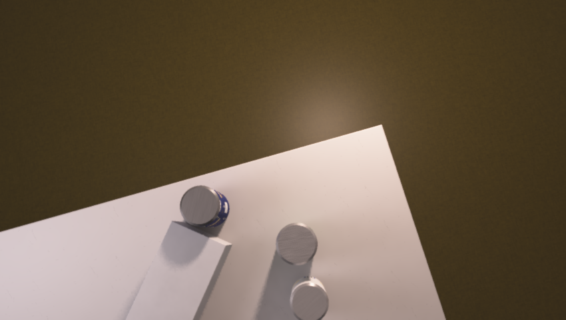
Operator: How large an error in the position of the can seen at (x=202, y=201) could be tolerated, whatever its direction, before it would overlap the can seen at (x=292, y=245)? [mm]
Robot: 113 mm
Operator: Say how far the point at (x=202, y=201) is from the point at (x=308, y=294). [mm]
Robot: 247 mm
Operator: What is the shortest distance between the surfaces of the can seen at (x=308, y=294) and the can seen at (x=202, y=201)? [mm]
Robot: 186 mm
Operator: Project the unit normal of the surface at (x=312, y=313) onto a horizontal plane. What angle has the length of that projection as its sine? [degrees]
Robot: 0 deg
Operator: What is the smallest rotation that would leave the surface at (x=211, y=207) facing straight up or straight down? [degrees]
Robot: 0 deg
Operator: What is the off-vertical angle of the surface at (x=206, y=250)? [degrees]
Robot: 90 deg
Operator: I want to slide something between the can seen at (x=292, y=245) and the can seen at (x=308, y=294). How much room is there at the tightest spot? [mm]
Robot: 30 mm
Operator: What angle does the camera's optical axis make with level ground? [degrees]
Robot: 80 deg
